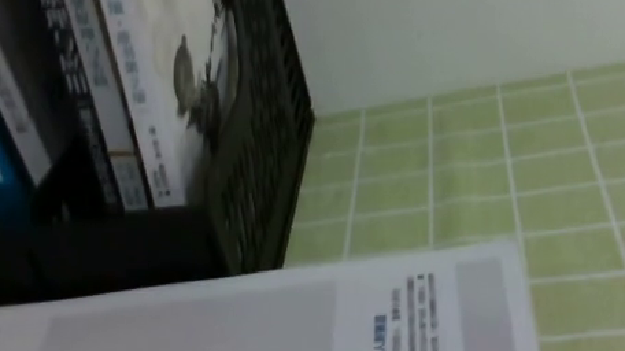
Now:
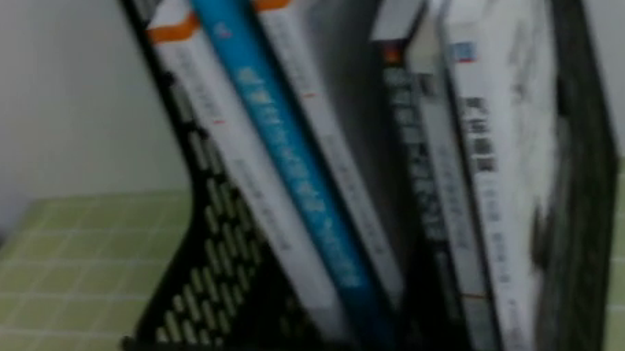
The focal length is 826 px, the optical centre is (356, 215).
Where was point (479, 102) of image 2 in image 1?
out of view
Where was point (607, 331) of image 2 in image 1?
[293, 246]
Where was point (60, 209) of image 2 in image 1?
out of view
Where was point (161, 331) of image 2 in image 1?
out of view
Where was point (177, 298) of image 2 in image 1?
out of view
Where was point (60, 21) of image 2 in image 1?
out of view
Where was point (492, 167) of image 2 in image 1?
out of view
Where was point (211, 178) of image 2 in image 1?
out of view
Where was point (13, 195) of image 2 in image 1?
out of view
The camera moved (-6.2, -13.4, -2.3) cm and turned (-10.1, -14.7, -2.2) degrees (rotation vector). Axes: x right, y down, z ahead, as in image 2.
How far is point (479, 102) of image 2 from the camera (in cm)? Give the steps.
In image 1: out of view, so can't triangulate
Depth by eye ≈ 29.2 cm
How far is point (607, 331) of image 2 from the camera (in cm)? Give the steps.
In image 1: (293, 246)
Lens distortion: small
With the camera's turn undone = (293, 246) rotated by (10.1, 14.7, 2.2) degrees = (509, 100)
Parallax in y = 100 - 331 = -231 px
Pixels from centre = 100 - 215 = -115 px
Depth = (focal length · move down - pixels from centre · move ahead) / parallax = (826 · (-13.4) - (-115) · (-2.3)) / (-231) = (-11068.4 - 264.5) / (-231) = -11332.9 / (-231) = 49.1 cm
